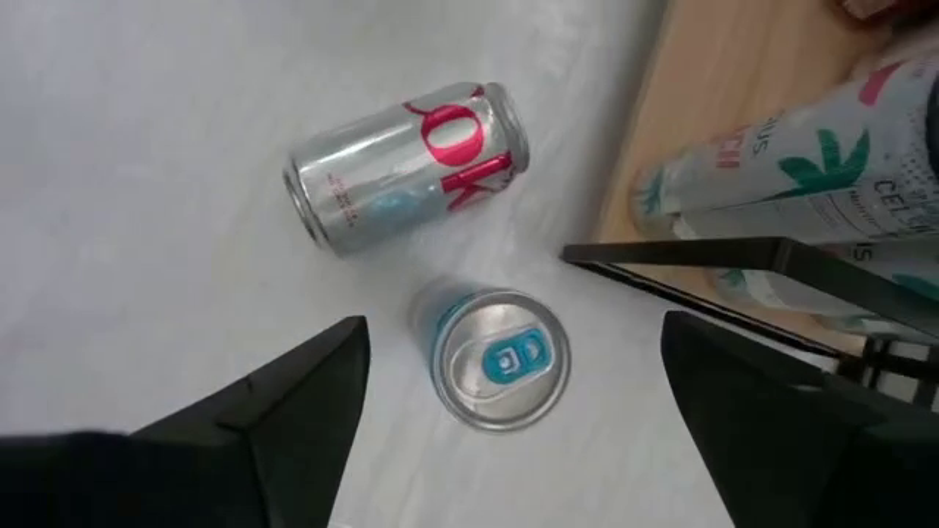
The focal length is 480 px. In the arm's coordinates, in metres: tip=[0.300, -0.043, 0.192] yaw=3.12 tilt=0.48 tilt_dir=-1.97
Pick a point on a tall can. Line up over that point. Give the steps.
Tall can: at (816, 176)
Going straight down, the gripper lands at: (468, 330)
Gap right in the image ~ 0.119 m
Gap up in the image ~ 0.054 m
Image right, in the arm's axes = (cos(yaw), sin(yaw)) = (cos(3.12), sin(3.12)) = (-1.000, 0.022)
Image up, in the arm's axes = (-sin(yaw), cos(yaw)) = (-0.022, -1.000)
Move = gap right * image right + gap up * image up = 0.119 * (-1.000, 0.022) + 0.054 * (-0.022, -1.000) = (-0.120, -0.051) m
Goal = tip + move = (0.300, -0.043) + (-0.120, -0.051) = (0.180, -0.094) m
Distance to move = sqrt((-0.120)**2 + (-0.051)**2) = 0.130 m
Lined up before the move (within 0.02 m)? 0.130 >= 0.02, so no
